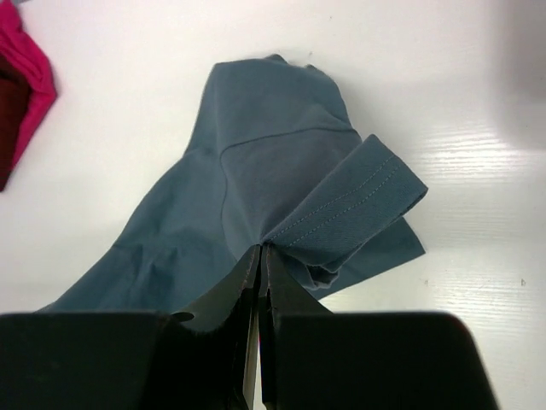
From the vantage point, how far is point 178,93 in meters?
0.477

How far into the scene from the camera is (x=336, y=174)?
0.578 feet

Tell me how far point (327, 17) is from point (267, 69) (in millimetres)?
105

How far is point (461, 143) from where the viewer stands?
1.171 ft

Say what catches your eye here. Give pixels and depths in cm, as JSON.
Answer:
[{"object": "hemmed sleeve", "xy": [341, 209], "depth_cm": 17.4}]

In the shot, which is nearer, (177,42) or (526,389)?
(526,389)

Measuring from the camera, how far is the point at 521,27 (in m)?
0.332

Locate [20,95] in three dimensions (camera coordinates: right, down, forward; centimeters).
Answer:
(-41.1, -18.1, 53.7)

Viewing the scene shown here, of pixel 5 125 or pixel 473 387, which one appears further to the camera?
pixel 5 125

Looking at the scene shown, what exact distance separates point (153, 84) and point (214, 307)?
0.486 m

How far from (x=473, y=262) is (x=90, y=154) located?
22.23 inches

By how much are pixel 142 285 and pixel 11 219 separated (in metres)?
0.338

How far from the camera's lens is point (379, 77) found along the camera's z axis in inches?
15.03

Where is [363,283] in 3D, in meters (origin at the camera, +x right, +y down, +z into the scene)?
(0.107, 0.090, 0.403)

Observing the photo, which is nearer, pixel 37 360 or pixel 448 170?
pixel 37 360

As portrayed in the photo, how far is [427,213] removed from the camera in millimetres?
373

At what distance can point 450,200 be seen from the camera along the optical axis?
364 mm

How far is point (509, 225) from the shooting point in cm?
34.6
